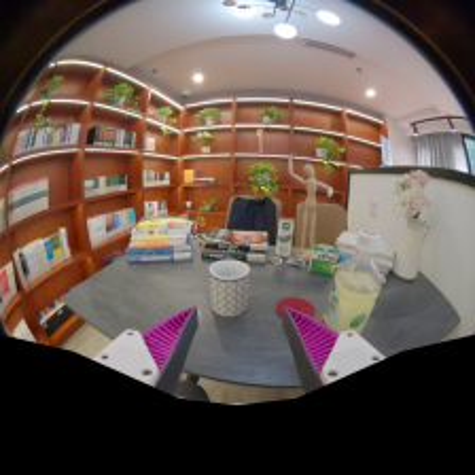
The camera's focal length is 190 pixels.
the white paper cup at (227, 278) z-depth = 0.321m
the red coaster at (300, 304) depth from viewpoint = 0.384m
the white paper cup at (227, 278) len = 0.119m
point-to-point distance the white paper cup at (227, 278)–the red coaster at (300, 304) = 0.187m
